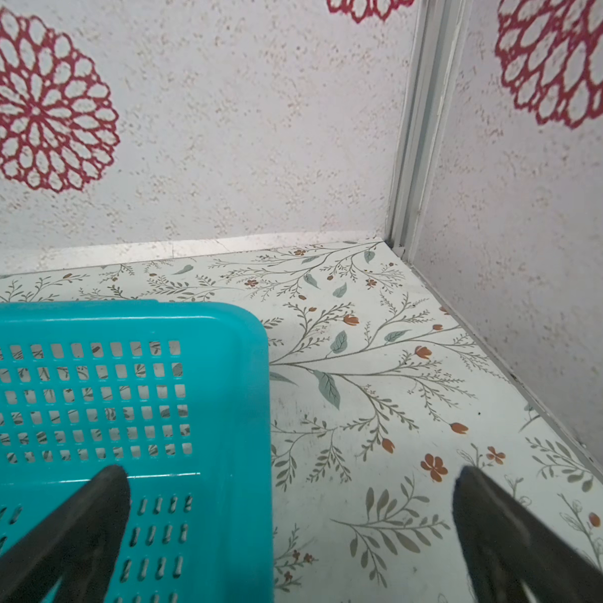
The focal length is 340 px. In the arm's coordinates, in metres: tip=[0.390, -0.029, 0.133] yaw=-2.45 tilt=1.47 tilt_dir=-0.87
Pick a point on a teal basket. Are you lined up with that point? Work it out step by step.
Teal basket: at (48, 318)
Where the gripper would land if lowered vertically: below the image
Gap right in the image: about -0.128 m
Gap up in the image: about 0.088 m
Image right, in the arm's axes = (cos(yaw), sin(yaw)) = (cos(-2.45), sin(-2.45)) = (-0.770, -0.638)
Image up, in the arm's axes = (-sin(yaw), cos(yaw)) = (0.638, -0.770)
Move = gap right * image right + gap up * image up = -0.128 * (-0.770, -0.638) + 0.088 * (0.638, -0.770) = (0.155, 0.014) m
Target = tip + move = (0.390, -0.029) + (0.155, 0.014) = (0.545, -0.015) m
Length of the move = sqrt(0.155^2 + 0.014^2) = 0.156 m
Lined up (within 0.02 m)? 0.156 >= 0.02, so no
